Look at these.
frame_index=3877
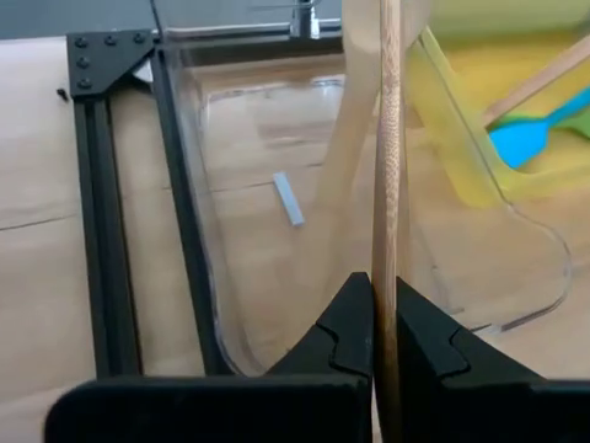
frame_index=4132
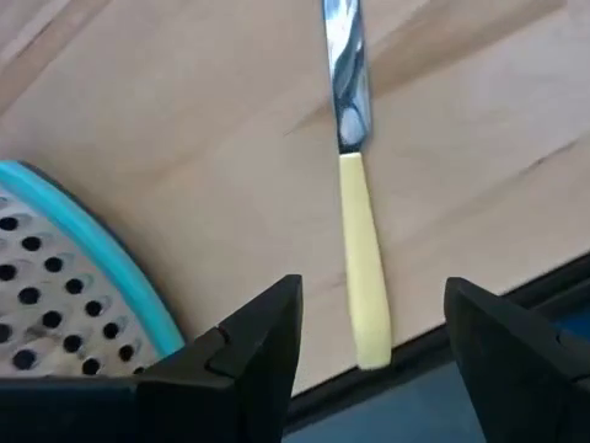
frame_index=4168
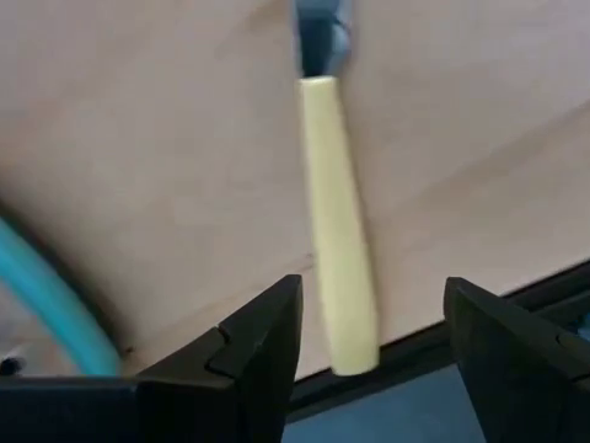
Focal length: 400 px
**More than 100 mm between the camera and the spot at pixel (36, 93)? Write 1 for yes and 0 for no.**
1

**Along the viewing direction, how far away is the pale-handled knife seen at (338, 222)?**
around 126 mm

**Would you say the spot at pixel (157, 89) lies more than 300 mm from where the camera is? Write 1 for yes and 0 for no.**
0

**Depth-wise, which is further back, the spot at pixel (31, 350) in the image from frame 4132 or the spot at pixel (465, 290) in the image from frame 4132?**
the spot at pixel (31, 350) in the image from frame 4132

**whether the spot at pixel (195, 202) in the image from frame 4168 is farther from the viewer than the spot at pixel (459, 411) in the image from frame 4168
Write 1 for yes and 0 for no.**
0

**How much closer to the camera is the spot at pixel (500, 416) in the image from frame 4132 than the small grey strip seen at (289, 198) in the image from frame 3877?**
238 mm

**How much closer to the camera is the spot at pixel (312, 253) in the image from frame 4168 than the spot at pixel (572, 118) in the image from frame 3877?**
218 mm

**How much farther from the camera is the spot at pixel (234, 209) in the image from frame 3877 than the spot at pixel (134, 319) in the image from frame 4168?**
122 mm

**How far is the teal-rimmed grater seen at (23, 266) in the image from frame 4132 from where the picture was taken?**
around 174 mm

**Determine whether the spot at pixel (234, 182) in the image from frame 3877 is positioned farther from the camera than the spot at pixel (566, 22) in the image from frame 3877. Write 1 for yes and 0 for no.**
0

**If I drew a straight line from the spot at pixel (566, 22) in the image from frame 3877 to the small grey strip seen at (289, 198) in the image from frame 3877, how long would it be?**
around 364 mm

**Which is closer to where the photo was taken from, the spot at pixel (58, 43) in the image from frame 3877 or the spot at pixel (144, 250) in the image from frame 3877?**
the spot at pixel (144, 250) in the image from frame 3877

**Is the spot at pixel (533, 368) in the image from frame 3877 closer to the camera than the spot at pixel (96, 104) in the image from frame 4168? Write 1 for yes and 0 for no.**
0

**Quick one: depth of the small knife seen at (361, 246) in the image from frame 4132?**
around 186 mm

